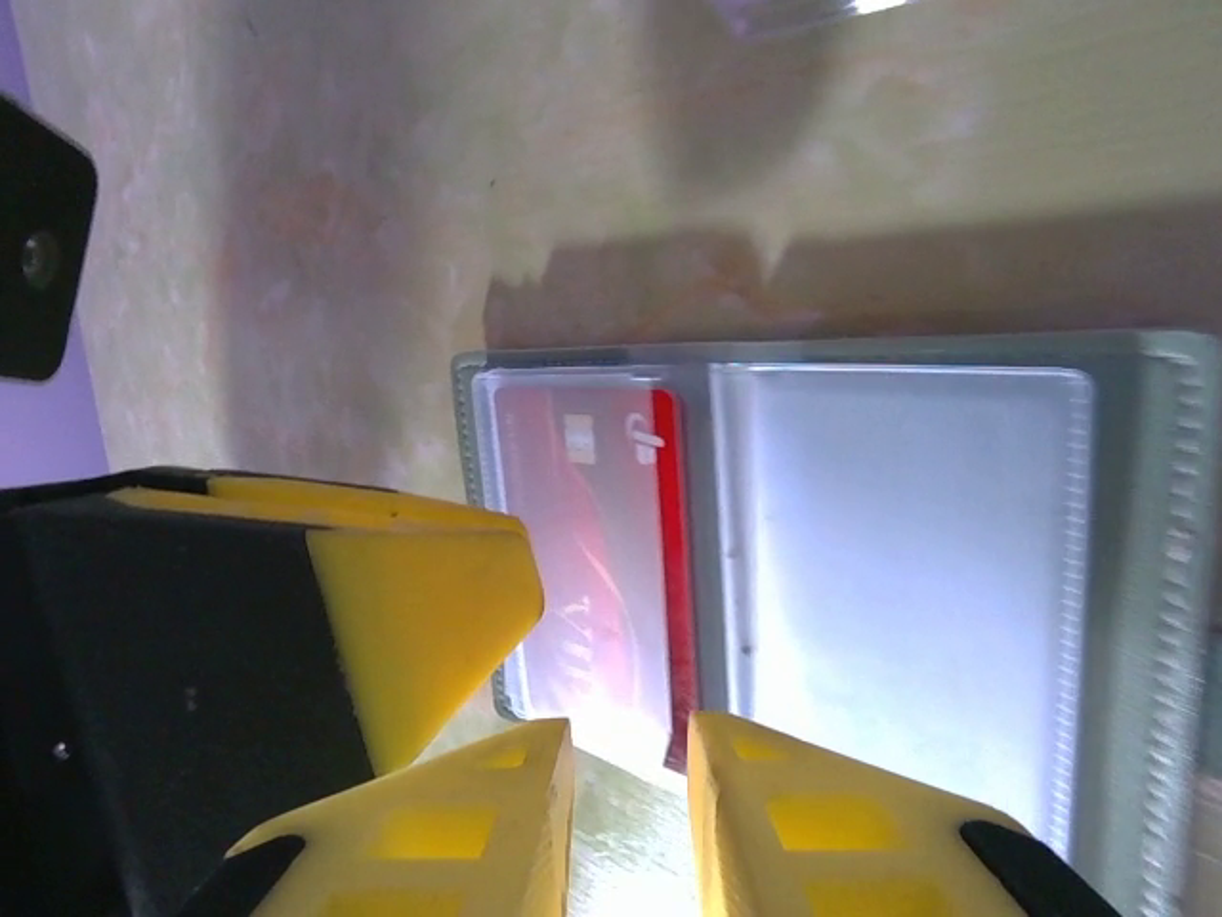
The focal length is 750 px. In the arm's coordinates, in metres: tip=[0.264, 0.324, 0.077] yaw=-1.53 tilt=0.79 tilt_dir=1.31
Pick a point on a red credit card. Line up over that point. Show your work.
Red credit card: pixel (592, 453)
Spot straight below the gripper: (842, 613)
Gap right in the image ~ -0.057 m
Gap up in the image ~ 0.021 m
Image right, in the arm's axes = (cos(yaw), sin(yaw)) = (cos(-1.53), sin(-1.53)) = (0.041, -0.999)
Image up, in the arm's axes = (-sin(yaw), cos(yaw)) = (0.999, 0.041)
Move = gap right * image right + gap up * image up = -0.057 * (0.041, -0.999) + 0.021 * (0.999, 0.041) = (0.019, 0.058) m
Target = tip + move = (0.264, 0.324) + (0.019, 0.058) = (0.283, 0.382) m
Length of the move = sqrt(0.019**2 + 0.058**2) = 0.061 m
Lined up to begin with (within 0.02 m)? 0.061 >= 0.02, so no
